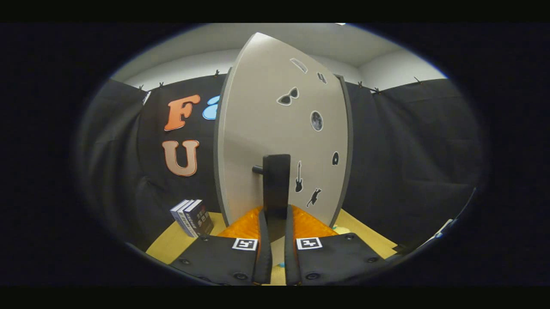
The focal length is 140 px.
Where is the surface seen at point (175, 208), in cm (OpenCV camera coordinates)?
(-46.0, 25.1, 47.1)

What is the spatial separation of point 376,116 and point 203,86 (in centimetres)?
134.2

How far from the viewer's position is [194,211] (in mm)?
500

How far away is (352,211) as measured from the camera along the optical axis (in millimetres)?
928

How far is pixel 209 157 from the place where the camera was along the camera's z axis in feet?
2.533

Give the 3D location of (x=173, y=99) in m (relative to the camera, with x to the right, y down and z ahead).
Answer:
(-0.789, -0.522, 0.743)

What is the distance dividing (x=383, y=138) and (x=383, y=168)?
271 millimetres

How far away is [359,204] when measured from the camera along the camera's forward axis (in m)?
0.923

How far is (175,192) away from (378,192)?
1.546 metres

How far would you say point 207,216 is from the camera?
62.0cm

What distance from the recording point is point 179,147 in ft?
2.429

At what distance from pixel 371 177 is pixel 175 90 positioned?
1703 mm

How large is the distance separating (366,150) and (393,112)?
44.8cm

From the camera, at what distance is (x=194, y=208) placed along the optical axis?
51.5cm

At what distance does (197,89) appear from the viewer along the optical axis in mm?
773

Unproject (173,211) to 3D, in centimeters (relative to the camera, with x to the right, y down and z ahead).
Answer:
(-45.7, 25.7, 44.8)

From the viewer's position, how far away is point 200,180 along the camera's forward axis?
0.779 m

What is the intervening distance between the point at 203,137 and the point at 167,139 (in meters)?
0.305
